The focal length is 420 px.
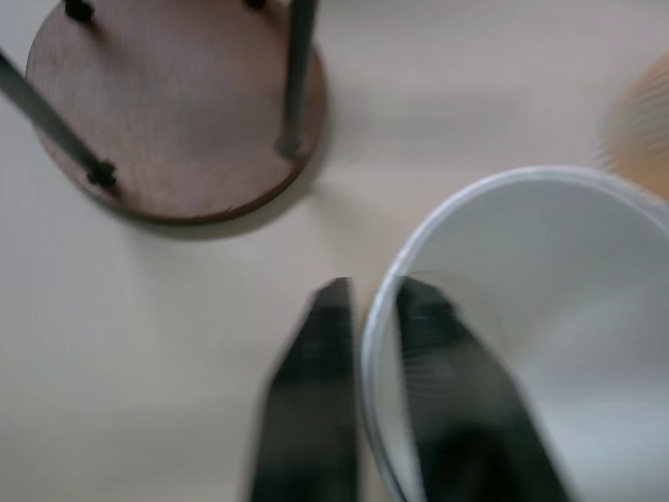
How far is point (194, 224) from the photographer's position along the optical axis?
0.14m

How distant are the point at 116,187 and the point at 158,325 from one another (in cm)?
4.8

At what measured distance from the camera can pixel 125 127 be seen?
0.14 metres

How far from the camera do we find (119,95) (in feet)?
0.47

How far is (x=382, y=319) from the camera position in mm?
89

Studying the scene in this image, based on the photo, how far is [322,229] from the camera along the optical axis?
15.5cm

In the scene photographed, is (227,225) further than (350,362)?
Yes

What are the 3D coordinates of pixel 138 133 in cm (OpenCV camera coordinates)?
(-6.7, -4.0, 14.3)

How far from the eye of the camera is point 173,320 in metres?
0.14

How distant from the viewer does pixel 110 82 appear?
14.5 cm

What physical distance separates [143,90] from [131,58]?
0.01 meters

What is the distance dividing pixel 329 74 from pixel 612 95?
128mm

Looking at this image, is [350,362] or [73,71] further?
[73,71]

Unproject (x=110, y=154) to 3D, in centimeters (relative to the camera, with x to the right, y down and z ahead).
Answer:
(-7.5, -3.2, 14.0)

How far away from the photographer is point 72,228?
14.0 cm

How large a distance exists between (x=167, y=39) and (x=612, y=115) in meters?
0.19
